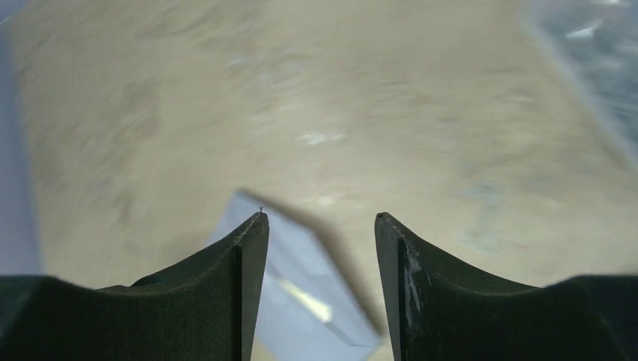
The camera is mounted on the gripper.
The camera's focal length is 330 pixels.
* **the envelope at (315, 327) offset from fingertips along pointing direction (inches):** 1.7
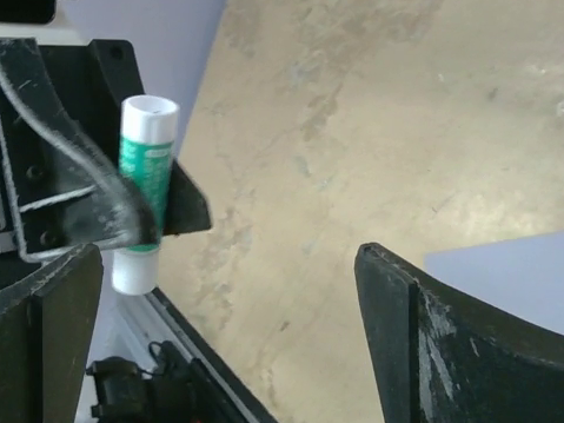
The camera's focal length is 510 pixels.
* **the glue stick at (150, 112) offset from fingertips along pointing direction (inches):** 2.6
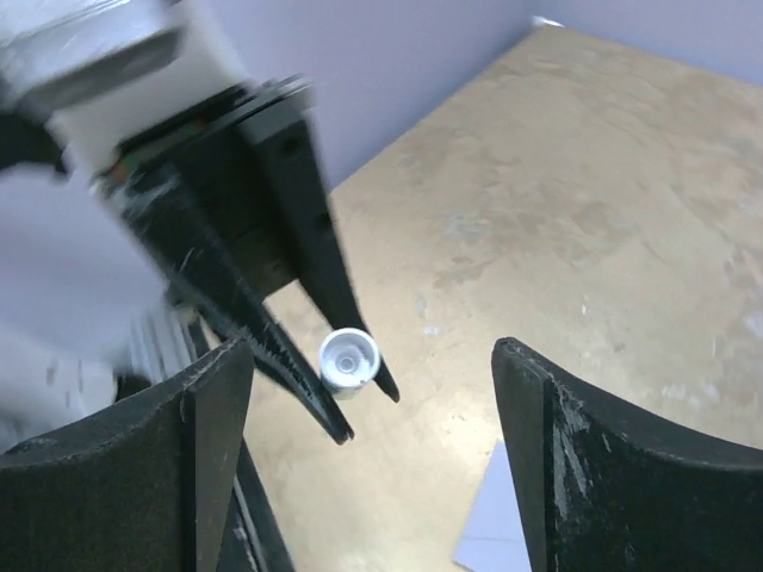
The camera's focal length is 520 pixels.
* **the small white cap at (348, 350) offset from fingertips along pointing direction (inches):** 1.1
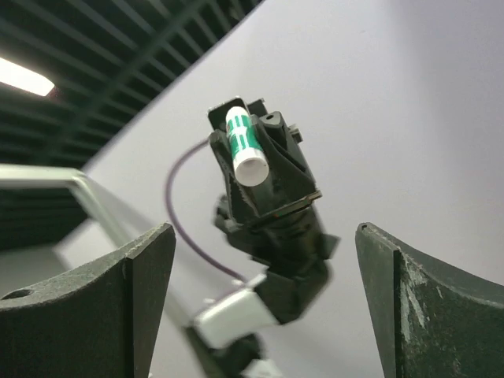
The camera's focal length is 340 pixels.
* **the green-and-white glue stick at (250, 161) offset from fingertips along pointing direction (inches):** 2.5
